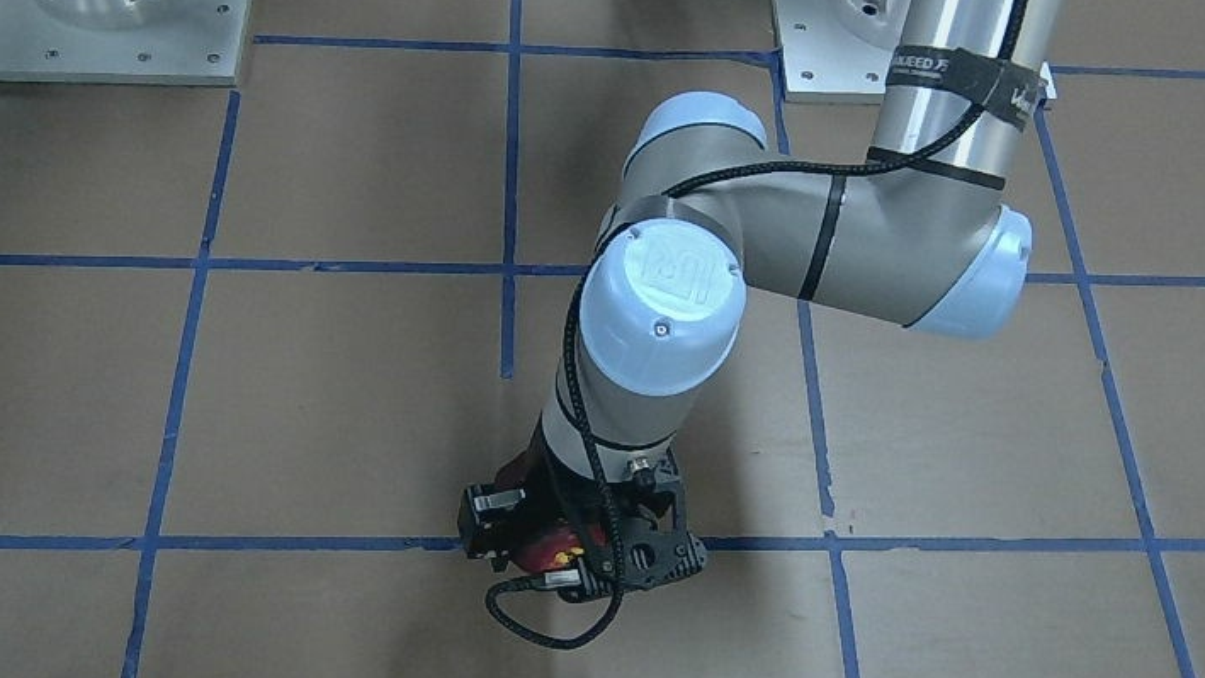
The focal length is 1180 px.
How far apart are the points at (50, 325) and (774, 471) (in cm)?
57.2
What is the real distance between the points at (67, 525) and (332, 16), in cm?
52.7
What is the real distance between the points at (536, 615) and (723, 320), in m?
0.35
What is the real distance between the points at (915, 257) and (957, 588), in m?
0.33
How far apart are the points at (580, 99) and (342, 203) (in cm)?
23.7
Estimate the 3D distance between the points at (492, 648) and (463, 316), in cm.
27.2
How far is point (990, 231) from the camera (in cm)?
62.0
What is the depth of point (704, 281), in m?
0.56
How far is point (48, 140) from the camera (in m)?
1.01
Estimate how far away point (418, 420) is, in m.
0.90
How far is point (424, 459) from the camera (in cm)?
88.5
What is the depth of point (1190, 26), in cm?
115.1
